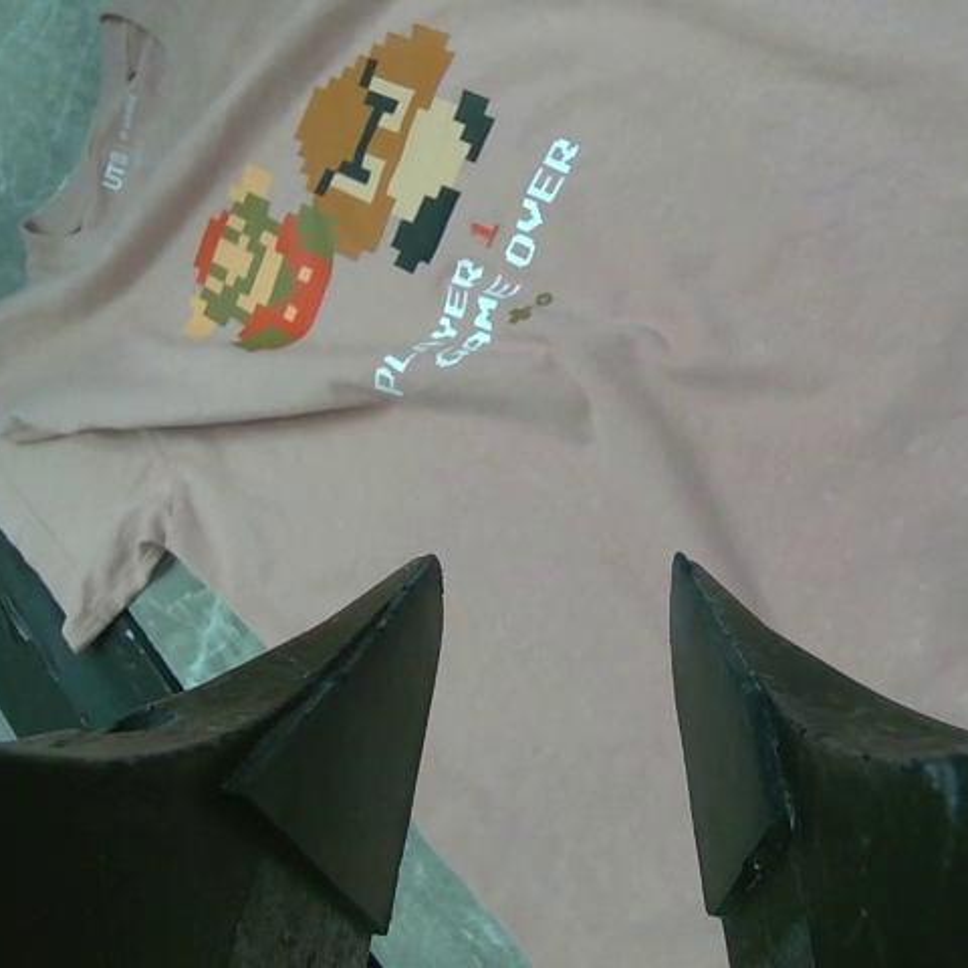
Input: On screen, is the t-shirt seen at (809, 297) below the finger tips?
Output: No.
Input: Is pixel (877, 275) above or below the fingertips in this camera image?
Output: In the camera image, pixel (877, 275) is above the fingertips.
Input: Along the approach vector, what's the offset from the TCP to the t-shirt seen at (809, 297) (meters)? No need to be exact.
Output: 0.15 meters.
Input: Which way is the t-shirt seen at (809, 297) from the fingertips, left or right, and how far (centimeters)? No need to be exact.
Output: Maybe 9 centimeters to the right.
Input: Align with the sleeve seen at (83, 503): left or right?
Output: Looks like left.
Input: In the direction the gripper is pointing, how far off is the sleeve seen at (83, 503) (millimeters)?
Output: Something like 199 millimeters.
